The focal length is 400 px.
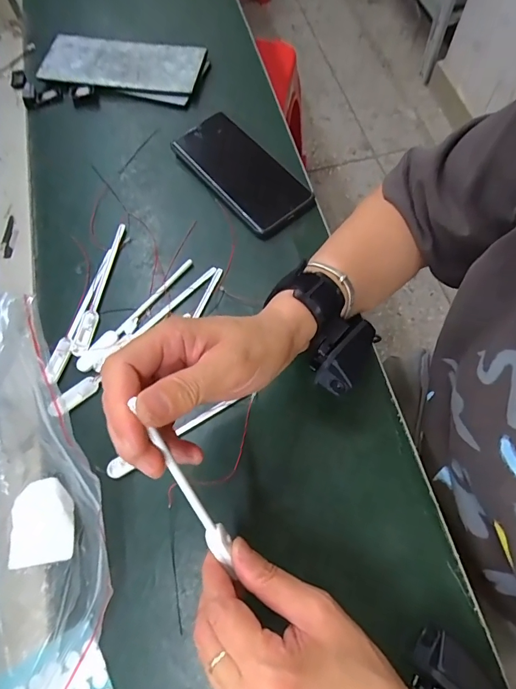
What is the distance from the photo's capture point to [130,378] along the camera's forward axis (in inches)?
7.86

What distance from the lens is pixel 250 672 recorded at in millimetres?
198

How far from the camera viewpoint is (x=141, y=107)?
1.573 ft

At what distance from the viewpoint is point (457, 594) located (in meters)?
0.288

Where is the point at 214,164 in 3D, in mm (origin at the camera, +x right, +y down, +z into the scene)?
(-47, -194, 436)

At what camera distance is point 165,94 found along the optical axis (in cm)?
48.4

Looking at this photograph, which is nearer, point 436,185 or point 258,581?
point 258,581

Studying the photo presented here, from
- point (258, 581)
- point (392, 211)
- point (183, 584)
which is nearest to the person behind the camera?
point (258, 581)

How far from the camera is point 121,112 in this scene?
479mm

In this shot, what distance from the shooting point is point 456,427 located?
1.060ft

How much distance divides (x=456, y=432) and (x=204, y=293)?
25.3 cm

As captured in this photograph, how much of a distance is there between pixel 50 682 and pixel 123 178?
44.8cm

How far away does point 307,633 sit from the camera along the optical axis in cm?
21.8

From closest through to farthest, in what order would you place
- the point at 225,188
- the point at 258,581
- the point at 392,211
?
1. the point at 258,581
2. the point at 392,211
3. the point at 225,188

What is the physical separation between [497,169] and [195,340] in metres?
0.220

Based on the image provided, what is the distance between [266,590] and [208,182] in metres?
0.377

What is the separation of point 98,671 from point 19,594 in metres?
0.077

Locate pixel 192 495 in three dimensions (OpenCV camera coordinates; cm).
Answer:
(-3.7, 8.5, 22.6)

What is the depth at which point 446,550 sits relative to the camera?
301 mm

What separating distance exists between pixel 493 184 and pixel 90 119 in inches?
17.63

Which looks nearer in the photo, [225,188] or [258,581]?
[258,581]

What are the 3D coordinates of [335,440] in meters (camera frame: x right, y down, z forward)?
(0.065, 0.080, 0.339)

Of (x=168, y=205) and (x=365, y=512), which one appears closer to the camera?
(x=365, y=512)
